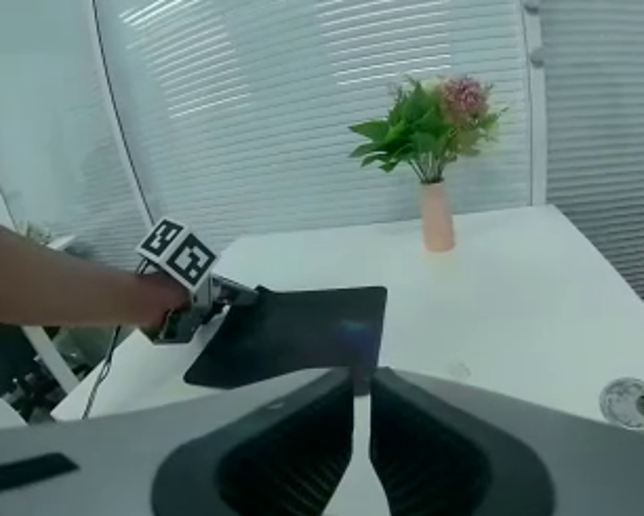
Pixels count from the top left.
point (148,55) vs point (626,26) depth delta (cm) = 37.2
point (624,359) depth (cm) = 25.9
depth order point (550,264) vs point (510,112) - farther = point (510,112)
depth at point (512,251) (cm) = 50.1
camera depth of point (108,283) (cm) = 36.9
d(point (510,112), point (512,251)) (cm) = 30.9
